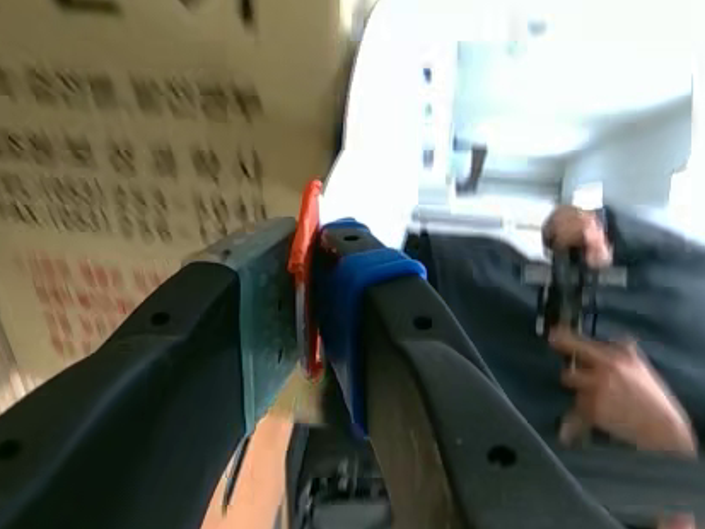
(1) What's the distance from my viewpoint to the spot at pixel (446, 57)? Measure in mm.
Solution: Looks like 2699 millimeters.
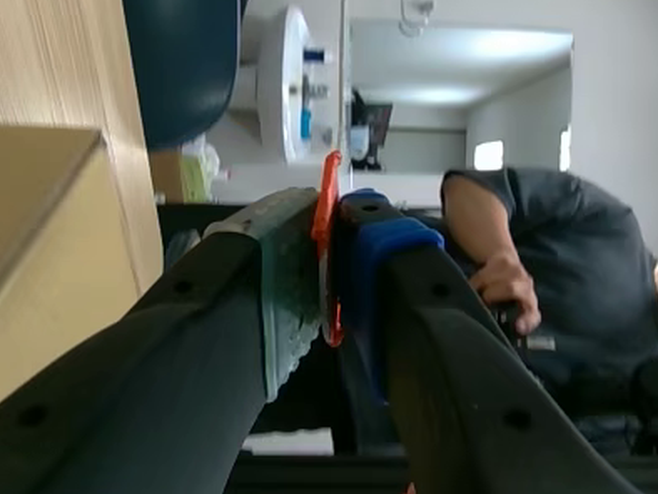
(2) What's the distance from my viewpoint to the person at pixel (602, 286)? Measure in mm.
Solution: Looks like 1080 millimeters.
